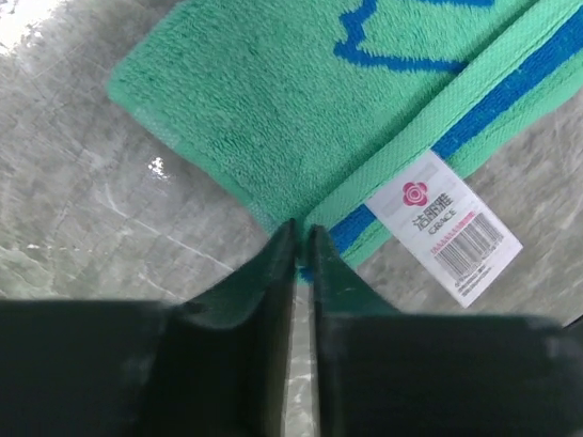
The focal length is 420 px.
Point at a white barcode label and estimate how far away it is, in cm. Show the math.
Location: (427, 207)
Opposite edges: (414, 256), (477, 196)
Size in the image = sqrt((477 - 414)^2 + (256 - 196)^2) = 87 px
Actual size: about 3.1 cm
Depth = focal length * actual size / size in the image = 420 * 3.1 / 87 = 15.0 cm
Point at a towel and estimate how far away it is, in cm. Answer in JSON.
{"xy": [340, 51], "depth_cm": 13.0}
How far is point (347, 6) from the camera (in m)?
0.125
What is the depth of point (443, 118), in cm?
14.5
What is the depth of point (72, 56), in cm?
12.0
